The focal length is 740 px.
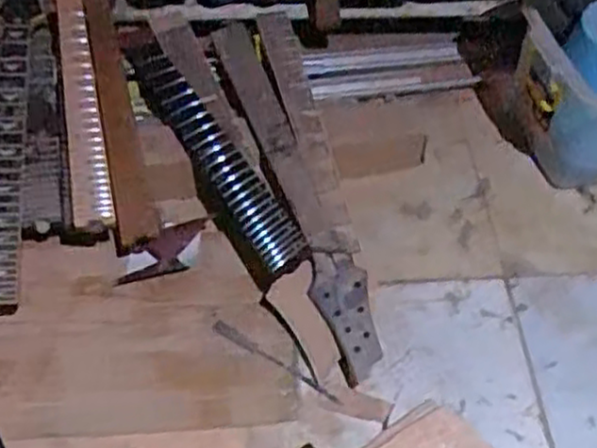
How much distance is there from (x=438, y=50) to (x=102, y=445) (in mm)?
924

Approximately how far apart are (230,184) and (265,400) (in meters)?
0.346

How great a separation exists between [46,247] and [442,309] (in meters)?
0.591

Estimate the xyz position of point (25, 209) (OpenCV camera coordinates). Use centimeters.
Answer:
(-38.8, -2.0, 107.1)

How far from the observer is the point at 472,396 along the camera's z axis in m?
1.021

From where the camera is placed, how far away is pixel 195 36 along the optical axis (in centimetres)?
133.3

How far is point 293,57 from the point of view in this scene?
52.38 inches

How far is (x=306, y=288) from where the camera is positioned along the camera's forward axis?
3.485 feet

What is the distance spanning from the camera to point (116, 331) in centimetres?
107.1

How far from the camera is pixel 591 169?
1202 millimetres

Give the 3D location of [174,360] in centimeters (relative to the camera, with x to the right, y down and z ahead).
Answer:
(-17.5, 19.4, 105.4)

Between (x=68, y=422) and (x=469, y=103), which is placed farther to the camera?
(x=469, y=103)

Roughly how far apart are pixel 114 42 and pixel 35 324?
0.538 meters

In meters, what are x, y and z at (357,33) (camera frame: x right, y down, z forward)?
(0.111, -0.355, 1.389)

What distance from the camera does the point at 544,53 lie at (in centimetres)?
117.1

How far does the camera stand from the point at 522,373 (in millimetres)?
1040

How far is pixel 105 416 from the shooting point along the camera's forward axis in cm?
100.5

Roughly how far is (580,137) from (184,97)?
2.111 ft

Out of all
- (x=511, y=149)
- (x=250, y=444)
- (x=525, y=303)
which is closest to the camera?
(x=250, y=444)

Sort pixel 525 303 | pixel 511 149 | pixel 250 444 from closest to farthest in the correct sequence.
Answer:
pixel 250 444 → pixel 525 303 → pixel 511 149

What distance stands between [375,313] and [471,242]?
211 mm

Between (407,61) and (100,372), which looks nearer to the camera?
(100,372)

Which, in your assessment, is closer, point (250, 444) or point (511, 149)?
point (250, 444)
